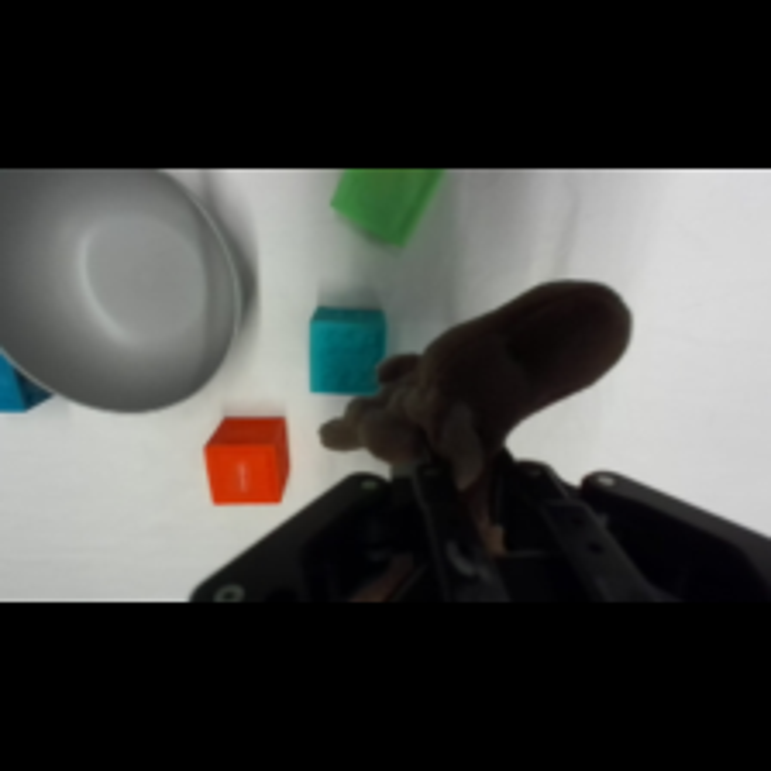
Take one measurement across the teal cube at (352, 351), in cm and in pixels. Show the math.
True size: about 5.2 cm
Edge pixels: (311, 351), (383, 351)
Apparent size = 383 - 311 = 72 px
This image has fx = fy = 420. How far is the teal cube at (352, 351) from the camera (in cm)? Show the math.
Distance = focal length * true size / apparent size = 420 * 5.2 / 72 = 30.3 cm
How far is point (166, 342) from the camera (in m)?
0.34
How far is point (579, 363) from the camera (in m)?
0.13
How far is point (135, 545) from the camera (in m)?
0.42
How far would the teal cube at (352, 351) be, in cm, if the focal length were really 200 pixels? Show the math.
Distance = focal length * true size / apparent size = 200 * 5.2 / 72 = 14.4 cm
